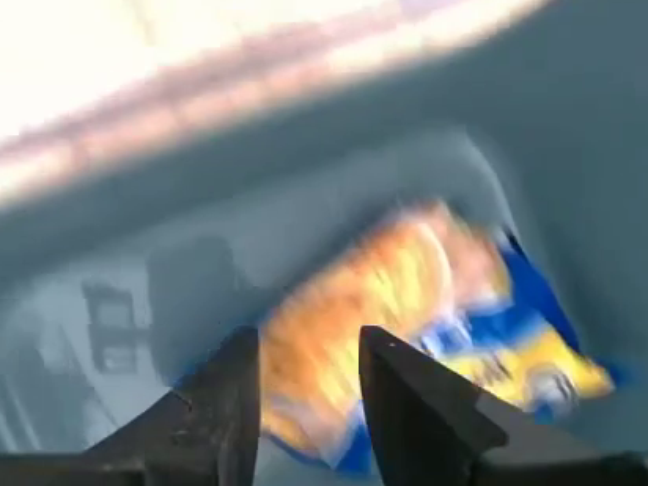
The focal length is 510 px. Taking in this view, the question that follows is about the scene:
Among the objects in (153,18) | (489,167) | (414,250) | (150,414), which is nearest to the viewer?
(150,414)

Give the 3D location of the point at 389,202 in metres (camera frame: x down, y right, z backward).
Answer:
(-0.018, 0.028, -0.231)

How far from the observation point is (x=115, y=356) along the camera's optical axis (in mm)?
200

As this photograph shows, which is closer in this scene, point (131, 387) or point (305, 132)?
point (131, 387)

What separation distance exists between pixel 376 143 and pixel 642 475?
0.204m

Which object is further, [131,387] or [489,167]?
[489,167]

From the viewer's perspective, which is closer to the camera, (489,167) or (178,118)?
(178,118)

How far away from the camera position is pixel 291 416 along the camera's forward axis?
0.181 m

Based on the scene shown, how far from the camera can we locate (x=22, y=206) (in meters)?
0.195

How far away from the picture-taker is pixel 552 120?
0.811ft

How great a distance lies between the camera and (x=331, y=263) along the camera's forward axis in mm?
225

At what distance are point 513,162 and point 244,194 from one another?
123 millimetres

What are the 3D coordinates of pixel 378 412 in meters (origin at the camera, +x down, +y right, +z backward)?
(0.030, 0.009, -0.092)

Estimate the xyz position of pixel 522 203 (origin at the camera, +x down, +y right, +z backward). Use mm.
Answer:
(-17, 88, -241)

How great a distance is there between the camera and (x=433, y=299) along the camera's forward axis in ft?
0.604

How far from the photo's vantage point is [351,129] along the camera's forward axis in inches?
9.09

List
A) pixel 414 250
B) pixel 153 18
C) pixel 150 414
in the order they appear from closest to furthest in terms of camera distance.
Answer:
pixel 150 414
pixel 414 250
pixel 153 18

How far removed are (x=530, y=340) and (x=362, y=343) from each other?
11.6 centimetres

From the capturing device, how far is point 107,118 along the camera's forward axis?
205 millimetres

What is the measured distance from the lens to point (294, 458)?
8.44 inches

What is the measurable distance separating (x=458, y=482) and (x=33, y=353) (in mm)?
186

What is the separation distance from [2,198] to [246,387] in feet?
0.554
